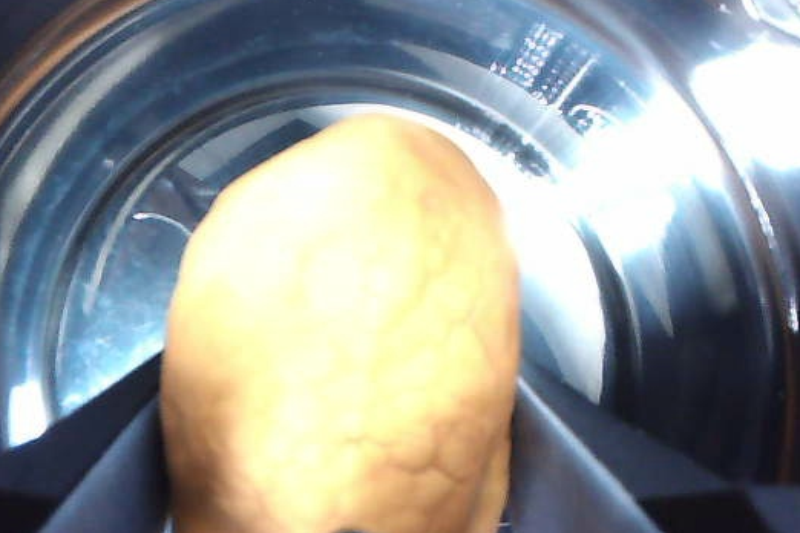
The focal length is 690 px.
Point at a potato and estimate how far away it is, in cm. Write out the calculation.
Location: (344, 369)
Opposite edges: (340, 121), (340, 532)
Size in the image = 532 - 121 = 411 px
Real size: about 5.7 cm
Depth = focal length * real size / size in the image = 690 * 5.7 / 411 = 9.6 cm
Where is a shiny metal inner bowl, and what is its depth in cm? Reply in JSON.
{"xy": [8, 241], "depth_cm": 16.1}
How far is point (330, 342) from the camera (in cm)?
9.1
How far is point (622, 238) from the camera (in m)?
0.154
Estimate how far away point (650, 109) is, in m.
0.138
